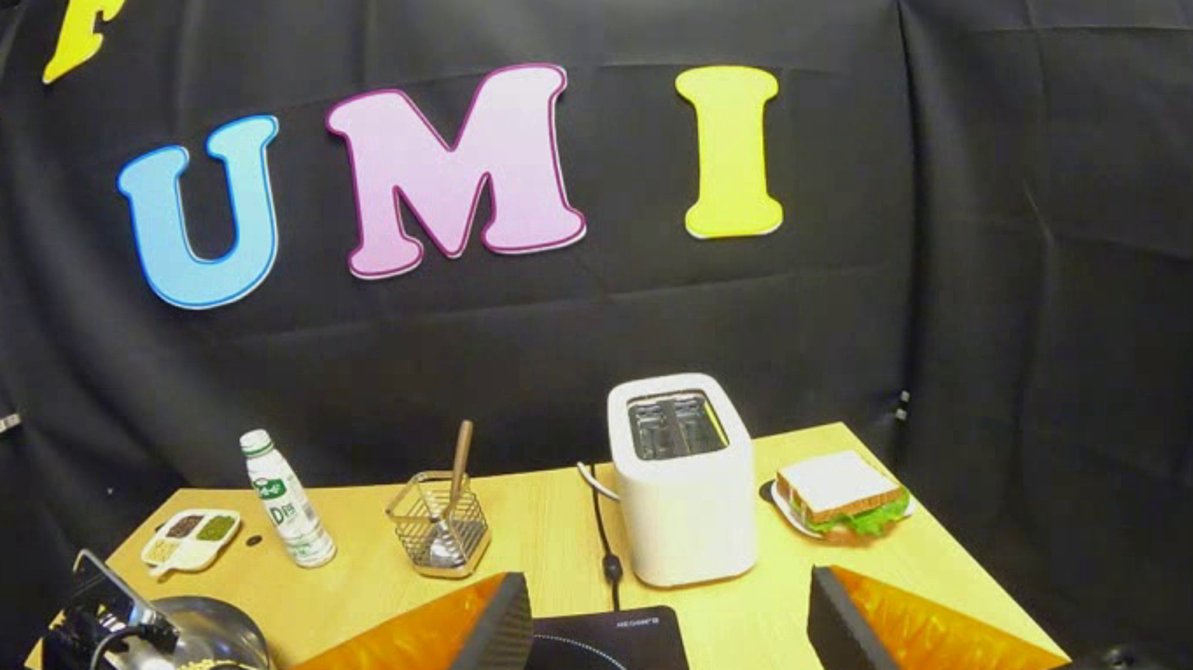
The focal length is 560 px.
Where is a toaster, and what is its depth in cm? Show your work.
Pixel: (683, 480)
Endpoints: (617, 485), (755, 474)
Size in the image = √((755 - 617)² + (485 - 474)²) = 138 px
Real size ≈ 12.2 cm
Distance from the camera = focal length · real size / size in the image = 560 · 12.2 / 138 = 49.5 cm
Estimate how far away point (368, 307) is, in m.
0.80
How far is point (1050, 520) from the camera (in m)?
0.78
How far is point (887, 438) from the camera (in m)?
1.12
